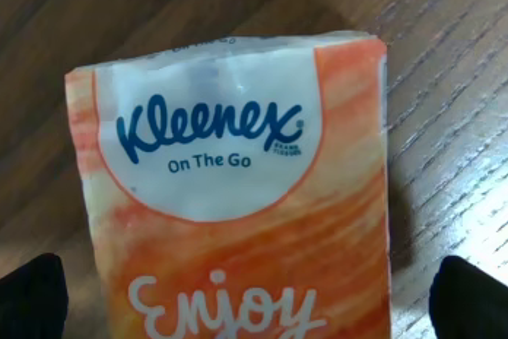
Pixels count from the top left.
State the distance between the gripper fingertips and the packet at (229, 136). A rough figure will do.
4 cm from the fingertips.

